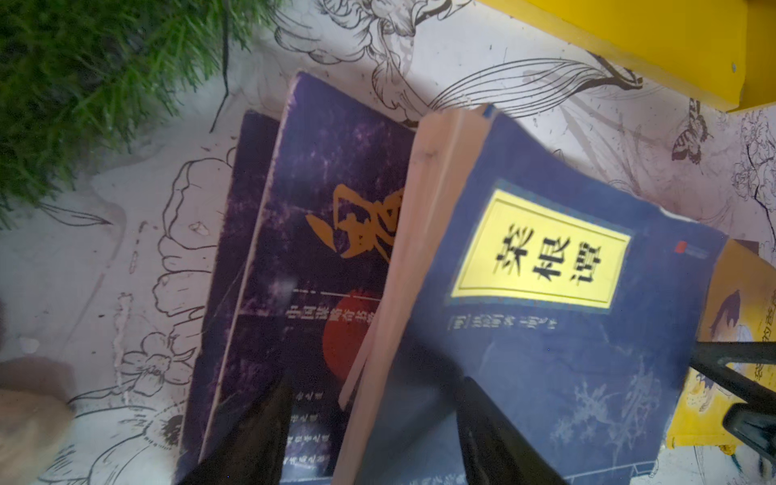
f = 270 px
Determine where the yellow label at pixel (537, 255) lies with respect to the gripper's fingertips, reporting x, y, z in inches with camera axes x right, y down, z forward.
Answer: 2.3, -1.8, -0.1
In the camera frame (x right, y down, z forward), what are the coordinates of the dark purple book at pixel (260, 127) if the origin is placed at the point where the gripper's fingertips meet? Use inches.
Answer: -1.7, -3.6, 0.5
